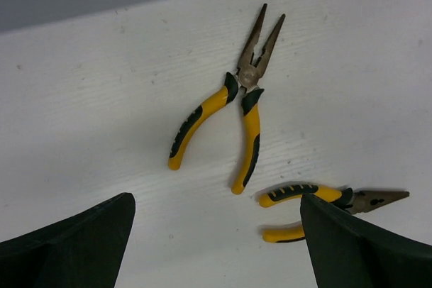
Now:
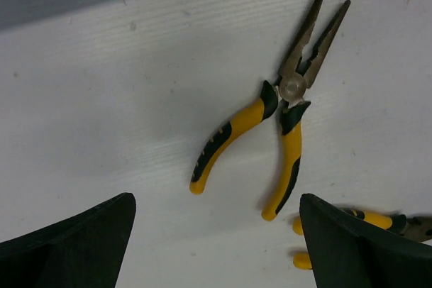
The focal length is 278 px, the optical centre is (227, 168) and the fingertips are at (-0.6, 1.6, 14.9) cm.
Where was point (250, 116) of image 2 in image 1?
[217, 100]
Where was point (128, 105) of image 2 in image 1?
[116, 93]
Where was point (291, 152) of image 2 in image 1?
[251, 130]
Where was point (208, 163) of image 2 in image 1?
[184, 140]
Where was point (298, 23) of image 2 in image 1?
[249, 30]
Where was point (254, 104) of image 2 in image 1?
[219, 90]
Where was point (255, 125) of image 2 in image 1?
[221, 108]
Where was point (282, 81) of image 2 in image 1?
[240, 71]
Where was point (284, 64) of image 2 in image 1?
[240, 58]
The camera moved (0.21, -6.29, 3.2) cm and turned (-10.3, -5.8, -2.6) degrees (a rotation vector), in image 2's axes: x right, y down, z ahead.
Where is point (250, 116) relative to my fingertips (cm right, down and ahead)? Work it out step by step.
Same point in image 1: (217, 100)
Lens distortion: small
Without the rotation = (217, 100) rotated by (10.3, 5.8, 2.6) degrees = (250, 44)
Shift in y = 44 − 116 = -72 px
Pixels from centre = 44 − 168 = -124 px
Depth = (focal length × move down − pixels from centre × move ahead) / shift = (278 × (-6.29) − (-124) × 3.2) / (-72) = (-1748.62 − (-396.8)) / (-72) = -1351.82 / (-72) = 18.8 cm
Right of the camera = (x − centre x) × depth / focal length = (250 − 227) × 18.8 / 278 = 1.6 cm
Down from the camera = (y − centre y) × depth / focal length = (116 − 168) × 18.8 / 278 = -3.5 cm
From the fingertips = (right, down, depth) − fingertips = (1.6, -3.5, 18.8) − (-0.6, 1.6, 14.9) = (2.2, -5.1, 3.9) cm
Between the fingers? no
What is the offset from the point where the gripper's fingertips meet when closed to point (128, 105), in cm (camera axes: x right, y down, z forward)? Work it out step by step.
Same point in image 1: (116, 93)
Lens distortion: small
Without the rotation = (116, 93) rotated by (10.3, 5.8, 2.6) degrees = (146, 35)
Shift in y = 35 − 105 = -70 px
Pixels from centre = 35 − 168 = -133 px
Depth = (focal length × move down − pixels from centre × move ahead) / shift = (278 × (-6.29) − (-133) × 3.2) / (-70) = (-1748.62 − (-425.6)) / (-70) = -1323.02 / (-70) = 18.9 cm
Right of the camera = (x − centre x) × depth / focal length = (128 − 227) × 18.9 / 278 = -6.7 cm
Down from the camera = (y − centre y) × depth / focal length = (105 − 168) × 18.9 / 278 = -4.3 cm
From the fingertips = (right, down, depth) − fingertips = (-6.7, -4.3, 18.9) − (-0.6, 1.6, 14.9) = (-6.1, -5.9, 4.0) cm
Between the fingers? no
